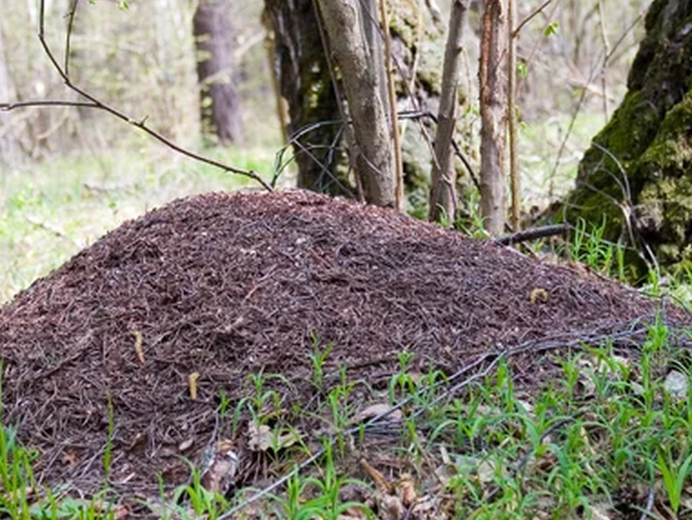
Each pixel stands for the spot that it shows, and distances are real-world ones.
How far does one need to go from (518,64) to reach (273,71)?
144 centimetres

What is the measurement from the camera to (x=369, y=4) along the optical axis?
352 cm

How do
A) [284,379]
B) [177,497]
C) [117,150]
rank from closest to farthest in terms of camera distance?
[177,497] < [284,379] < [117,150]

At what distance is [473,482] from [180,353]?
2.92 feet

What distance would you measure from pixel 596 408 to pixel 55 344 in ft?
4.98

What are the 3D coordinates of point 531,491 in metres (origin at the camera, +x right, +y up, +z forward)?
(0.42, -0.53, 2.06)

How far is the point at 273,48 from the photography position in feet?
15.7

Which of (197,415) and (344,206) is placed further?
(344,206)

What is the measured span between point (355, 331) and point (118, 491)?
82 cm

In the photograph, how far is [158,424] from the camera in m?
2.29

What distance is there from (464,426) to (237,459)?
1.87ft

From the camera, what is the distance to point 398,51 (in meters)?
4.36

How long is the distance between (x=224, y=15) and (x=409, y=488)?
1089 centimetres

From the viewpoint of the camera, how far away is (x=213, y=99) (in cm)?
1216

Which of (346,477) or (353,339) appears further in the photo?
(353,339)

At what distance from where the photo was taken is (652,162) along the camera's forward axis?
3781mm

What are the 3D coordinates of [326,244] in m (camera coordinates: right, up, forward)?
(-0.07, 0.05, 2.88)

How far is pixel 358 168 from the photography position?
11.6ft

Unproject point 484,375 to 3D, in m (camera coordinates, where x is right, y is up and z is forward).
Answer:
(0.37, -0.31, 2.45)

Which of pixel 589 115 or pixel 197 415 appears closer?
pixel 197 415

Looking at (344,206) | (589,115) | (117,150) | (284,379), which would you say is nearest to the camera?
(284,379)

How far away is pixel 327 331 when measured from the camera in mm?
2559

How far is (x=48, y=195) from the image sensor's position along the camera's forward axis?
7.47 m
